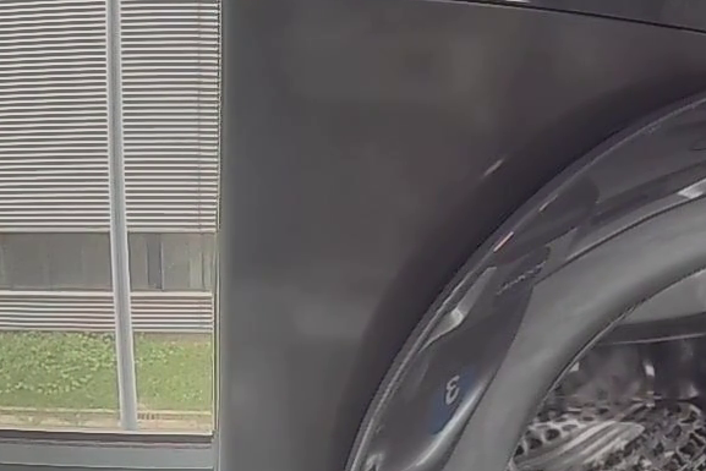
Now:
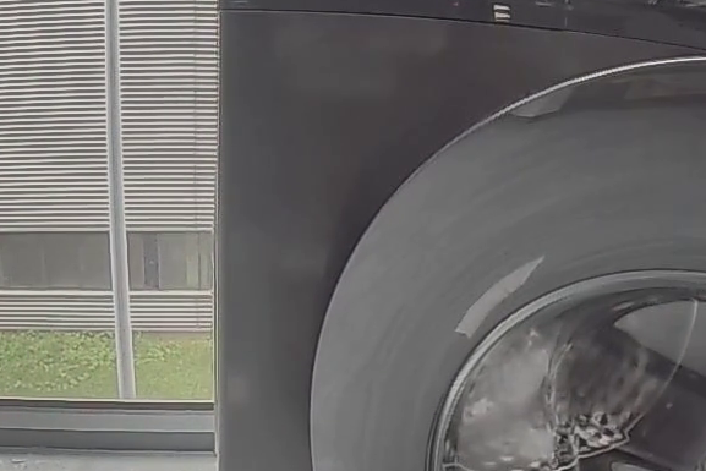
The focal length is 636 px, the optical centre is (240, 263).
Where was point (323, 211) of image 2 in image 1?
[361, 270]
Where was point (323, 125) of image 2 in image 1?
[364, 153]
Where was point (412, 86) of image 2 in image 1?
[487, 100]
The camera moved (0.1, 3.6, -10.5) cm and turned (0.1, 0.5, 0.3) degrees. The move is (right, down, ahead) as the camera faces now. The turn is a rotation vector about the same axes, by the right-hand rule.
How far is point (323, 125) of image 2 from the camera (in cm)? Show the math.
Same point in image 1: (364, 153)
Lens distortion: small
Without the rotation = (364, 153) rotated by (-0.1, -0.5, -0.3) degrees = (358, 154)
Shift in x = 358 − 323 = 35 px
Pixels from centre = 358 − 240 = 118 px
Depth = (focal length × move right − pixels from centre × move ahead) ÷ shift = (636 × 0.1 − 118 × (-10.5)) ÷ 35 = (63.6 − (-1239)) ÷ 35 = 1302.6 ÷ 35 = 37.2 cm
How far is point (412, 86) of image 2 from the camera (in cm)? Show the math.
Same point in image 1: (487, 100)
Lens distortion: too large to triangulate
Depth by eye ≈ 36.4 cm
